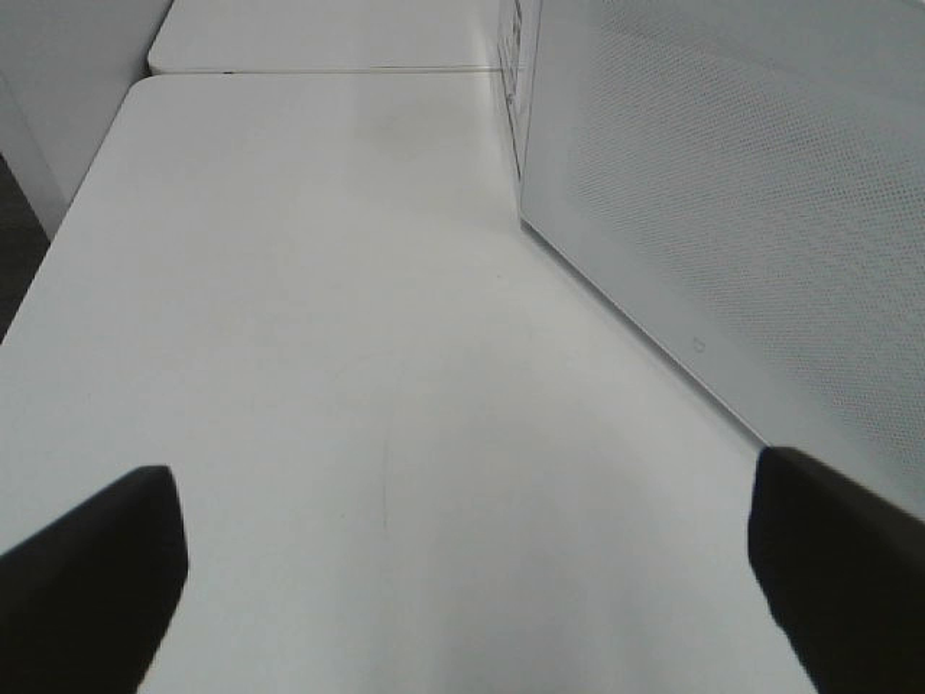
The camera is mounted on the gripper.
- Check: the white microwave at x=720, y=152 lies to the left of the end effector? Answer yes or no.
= No.
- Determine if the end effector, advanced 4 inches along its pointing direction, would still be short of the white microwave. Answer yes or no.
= Yes.
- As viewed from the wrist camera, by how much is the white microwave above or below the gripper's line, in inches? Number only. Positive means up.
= 0.9
